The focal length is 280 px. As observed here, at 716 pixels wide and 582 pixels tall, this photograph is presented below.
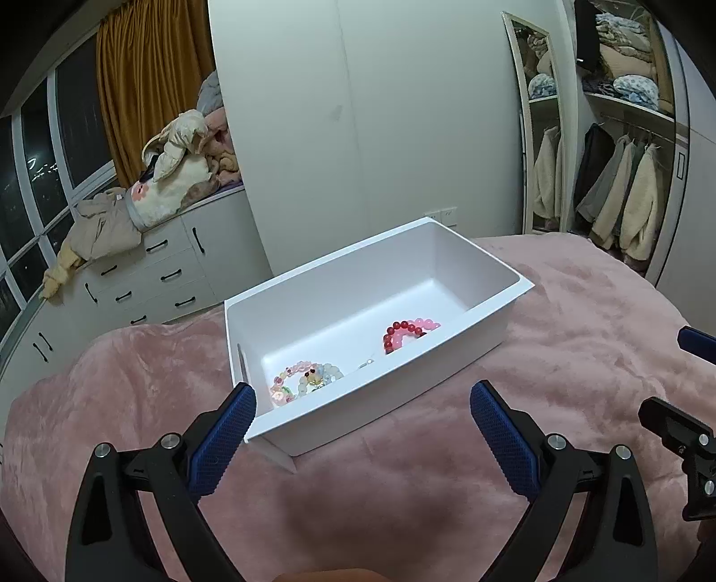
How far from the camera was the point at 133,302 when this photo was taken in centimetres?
109.6

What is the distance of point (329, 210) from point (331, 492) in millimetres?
840

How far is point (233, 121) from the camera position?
1.966ft

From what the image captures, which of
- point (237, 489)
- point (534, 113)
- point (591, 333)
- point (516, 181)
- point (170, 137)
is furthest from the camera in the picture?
point (534, 113)

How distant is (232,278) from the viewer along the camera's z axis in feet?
4.063

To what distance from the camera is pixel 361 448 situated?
0.786ft

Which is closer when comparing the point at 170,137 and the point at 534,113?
the point at 170,137

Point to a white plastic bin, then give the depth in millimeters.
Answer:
(486, 264), 284 millimeters

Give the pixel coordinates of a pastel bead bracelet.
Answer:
(304, 378)

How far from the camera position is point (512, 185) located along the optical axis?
3.704 feet

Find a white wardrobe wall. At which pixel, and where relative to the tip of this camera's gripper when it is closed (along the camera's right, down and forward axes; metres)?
(358,134), offset (-0.009, -0.627, 0.666)

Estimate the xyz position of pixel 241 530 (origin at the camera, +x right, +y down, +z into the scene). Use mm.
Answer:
(-112, 208, 178)

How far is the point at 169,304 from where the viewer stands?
1.188 meters

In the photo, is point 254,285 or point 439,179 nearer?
point 439,179

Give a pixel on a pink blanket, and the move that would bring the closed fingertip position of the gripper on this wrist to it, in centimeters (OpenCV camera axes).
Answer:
(582, 340), offset (29.3, 0.6, 14.4)

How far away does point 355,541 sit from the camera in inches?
6.72

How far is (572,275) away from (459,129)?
85.9 centimetres

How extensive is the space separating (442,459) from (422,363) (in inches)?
3.79

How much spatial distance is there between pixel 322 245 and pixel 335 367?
70.4 centimetres

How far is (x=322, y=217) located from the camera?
35.07 inches

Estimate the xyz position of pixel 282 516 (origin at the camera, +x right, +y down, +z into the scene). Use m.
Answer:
(-0.072, 0.189, 0.191)
